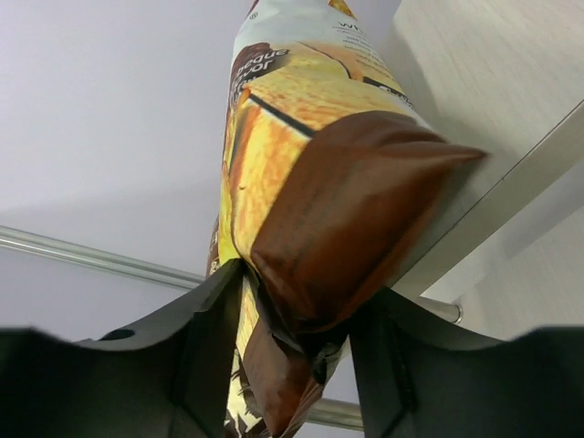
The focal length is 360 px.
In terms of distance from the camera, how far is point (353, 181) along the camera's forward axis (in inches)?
3.37

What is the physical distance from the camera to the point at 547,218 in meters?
0.429

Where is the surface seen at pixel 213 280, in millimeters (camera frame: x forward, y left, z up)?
(120, 27, -19)

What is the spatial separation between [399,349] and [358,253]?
0.026 metres

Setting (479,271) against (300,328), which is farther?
(479,271)

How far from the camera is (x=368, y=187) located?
3.27 inches

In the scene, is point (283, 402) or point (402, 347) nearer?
point (402, 347)

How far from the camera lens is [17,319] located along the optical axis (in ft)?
2.081

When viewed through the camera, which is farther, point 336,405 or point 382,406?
point 336,405

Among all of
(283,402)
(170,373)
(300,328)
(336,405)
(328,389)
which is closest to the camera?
(170,373)

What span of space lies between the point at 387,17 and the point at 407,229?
15.37 inches

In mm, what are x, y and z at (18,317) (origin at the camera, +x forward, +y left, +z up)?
(637, 500, -170)

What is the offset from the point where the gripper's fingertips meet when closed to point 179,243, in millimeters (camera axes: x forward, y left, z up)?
(557, 229, -21)

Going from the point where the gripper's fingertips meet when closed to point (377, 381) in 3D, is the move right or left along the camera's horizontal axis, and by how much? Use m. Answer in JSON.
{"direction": "right", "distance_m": 0.023}

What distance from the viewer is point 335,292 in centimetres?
9.9

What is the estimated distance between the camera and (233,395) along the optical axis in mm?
224

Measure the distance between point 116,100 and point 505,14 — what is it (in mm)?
486

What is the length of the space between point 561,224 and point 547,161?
0.368 metres

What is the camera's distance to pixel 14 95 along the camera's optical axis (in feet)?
1.587

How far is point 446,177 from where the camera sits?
0.259 feet

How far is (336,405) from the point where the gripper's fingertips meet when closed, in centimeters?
27.1

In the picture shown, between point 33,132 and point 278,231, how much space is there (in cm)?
59.0

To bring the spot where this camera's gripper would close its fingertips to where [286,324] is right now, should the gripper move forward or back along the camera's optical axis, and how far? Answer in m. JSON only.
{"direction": "back", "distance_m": 0.040}

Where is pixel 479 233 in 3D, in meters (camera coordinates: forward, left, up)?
(0.124, -0.064, -0.004)

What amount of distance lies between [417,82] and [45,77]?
49.2 cm

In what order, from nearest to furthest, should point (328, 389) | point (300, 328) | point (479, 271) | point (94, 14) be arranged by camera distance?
1. point (300, 328)
2. point (94, 14)
3. point (479, 271)
4. point (328, 389)

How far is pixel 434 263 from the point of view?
0.138 m
